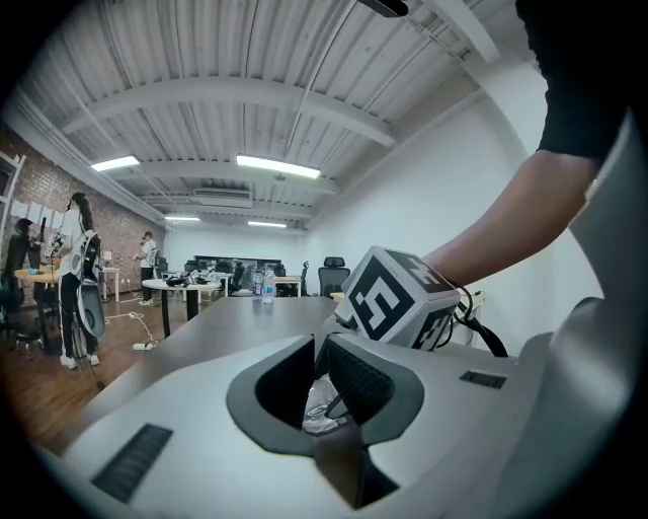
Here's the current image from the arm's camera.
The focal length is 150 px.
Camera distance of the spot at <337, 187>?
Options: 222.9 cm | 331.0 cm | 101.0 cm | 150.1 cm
331.0 cm
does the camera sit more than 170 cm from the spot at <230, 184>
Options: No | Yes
Yes
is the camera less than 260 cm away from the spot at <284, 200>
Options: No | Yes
No
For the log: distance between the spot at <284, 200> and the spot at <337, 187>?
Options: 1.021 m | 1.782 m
1.782 m
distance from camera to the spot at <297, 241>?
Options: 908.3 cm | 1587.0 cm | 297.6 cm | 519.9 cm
519.9 cm
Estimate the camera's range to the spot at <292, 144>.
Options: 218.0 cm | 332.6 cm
218.0 cm
